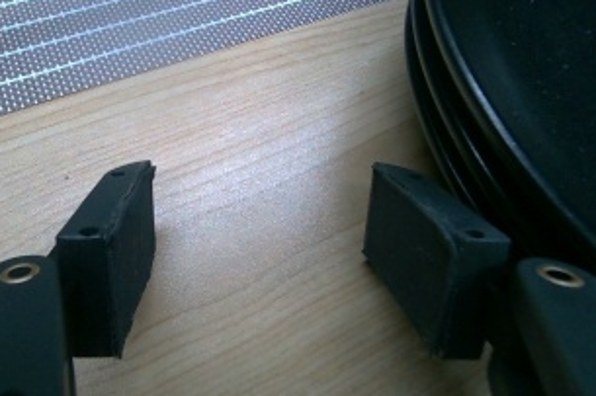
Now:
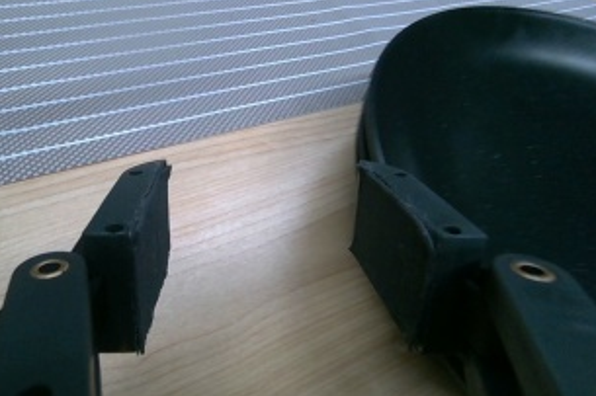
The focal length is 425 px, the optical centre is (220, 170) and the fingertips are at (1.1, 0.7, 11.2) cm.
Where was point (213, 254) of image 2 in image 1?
[222, 197]
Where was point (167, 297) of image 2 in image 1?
[162, 256]
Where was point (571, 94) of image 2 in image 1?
out of view
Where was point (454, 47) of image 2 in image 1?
out of view
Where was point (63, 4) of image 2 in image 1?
out of view
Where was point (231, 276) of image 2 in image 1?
[246, 224]
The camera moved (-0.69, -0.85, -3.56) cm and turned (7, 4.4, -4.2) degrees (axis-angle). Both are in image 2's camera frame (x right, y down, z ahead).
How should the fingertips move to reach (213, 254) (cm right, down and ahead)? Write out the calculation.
Same point in image 1: (222, 197)
Lens distortion: small
Corrected for the turn = (222, 197) rotated by (-7, -4.4, 4.2) degrees = (185, 249)
Parallax in x = 185 − 213 = -28 px
Pixels from centre = 185 − 220 = -35 px
Depth = (focal length × move right − pixels from centre × move ahead) / parallax = (425 × (-0.69) − (-35) × (-3.56)) / (-28) = (-293.25 − 124.6) / (-28) = -417.85 / (-28) = 14.9 cm
Right of the camera = (x − centre x) × depth / focal length = (213 − 220) × 14.9 / 425 = -0.2 cm
Down from the camera = (y − centre y) × depth / focal length = (254 − 170) × 14.9 / 425 = 2.9 cm
From the fingertips = (right, down, depth) − fingertips = (-0.2, 2.9, 14.9) − (1.1, 0.7, 11.2) = (-1.3, 2.2, 3.7) cm
Between the fingers? no
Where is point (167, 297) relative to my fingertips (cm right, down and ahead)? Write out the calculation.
Same point in image 1: (162, 256)
Lens distortion: small
Corrected for the turn = (162, 256) rotated by (-7, -4.4, 4.2) degrees = (117, 307)
Parallax in x = 117 − 167 = -50 px
Pixels from centre = 117 − 220 = -103 px
Depth = (focal length × move right − pixels from centre × move ahead) / parallax = (425 × (-0.69) − (-103) × (-3.56)) / (-50) = (-293.25 − 366.68) / (-50) = -659.93 / (-50) = 13.2 cm
Right of the camera = (x − centre x) × depth / focal length = (167 − 220) × 13.2 / 425 = -1.6 cm
Down from the camera = (y − centre y) × depth / focal length = (297 − 170) × 13.2 / 425 = 3.9 cm
From the fingertips = (right, down, depth) − fingertips = (-1.6, 3.9, 13.2) − (1.1, 0.7, 11.2) = (-2.7, 3.2, 2.0) cm
Between the fingers? no
